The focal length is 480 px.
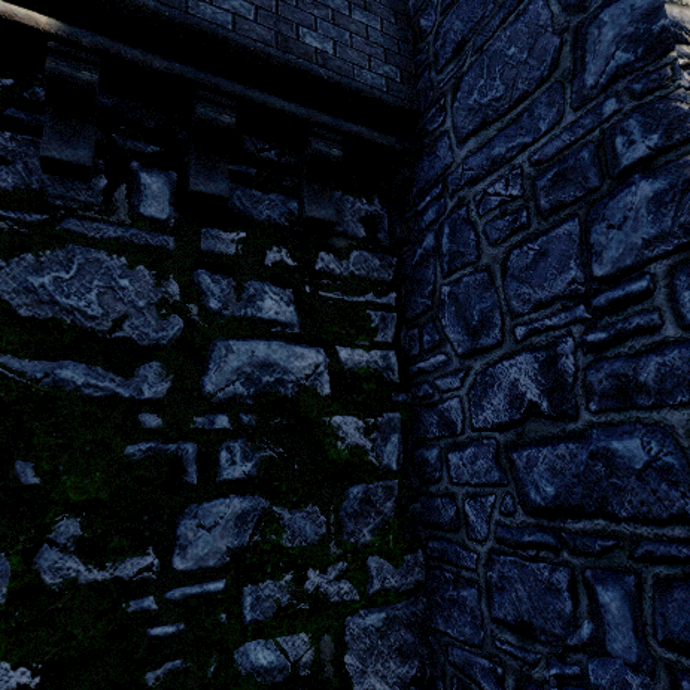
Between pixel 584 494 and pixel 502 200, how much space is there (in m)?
2.30

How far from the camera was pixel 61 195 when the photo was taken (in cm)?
384

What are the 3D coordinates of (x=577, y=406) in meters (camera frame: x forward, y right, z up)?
(2.96, 1.52, -0.40)

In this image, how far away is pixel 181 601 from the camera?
347cm

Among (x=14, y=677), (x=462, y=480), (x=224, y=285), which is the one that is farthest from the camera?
(x=224, y=285)

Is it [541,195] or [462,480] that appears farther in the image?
[462,480]

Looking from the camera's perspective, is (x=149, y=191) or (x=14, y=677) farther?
(x=149, y=191)

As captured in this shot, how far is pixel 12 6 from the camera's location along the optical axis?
3.62 meters

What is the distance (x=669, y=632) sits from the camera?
2.32 metres

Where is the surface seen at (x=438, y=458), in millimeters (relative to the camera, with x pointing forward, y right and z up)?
(4252, 870, -1040)

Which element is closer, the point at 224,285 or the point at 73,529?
the point at 73,529

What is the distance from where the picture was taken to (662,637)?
236 centimetres

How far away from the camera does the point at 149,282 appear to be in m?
3.95

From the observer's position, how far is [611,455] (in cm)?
271

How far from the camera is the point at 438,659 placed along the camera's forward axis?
4.02 m

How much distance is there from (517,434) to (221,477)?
230 cm

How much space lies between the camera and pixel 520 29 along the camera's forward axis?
147 inches

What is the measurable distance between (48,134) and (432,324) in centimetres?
336

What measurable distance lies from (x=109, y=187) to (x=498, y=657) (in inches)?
185

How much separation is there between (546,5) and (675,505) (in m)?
3.59

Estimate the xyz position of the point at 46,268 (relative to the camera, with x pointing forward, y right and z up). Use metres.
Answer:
(3.67, -2.11, 0.53)

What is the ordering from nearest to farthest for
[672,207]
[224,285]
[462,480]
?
[672,207] < [462,480] < [224,285]

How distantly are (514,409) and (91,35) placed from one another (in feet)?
13.8
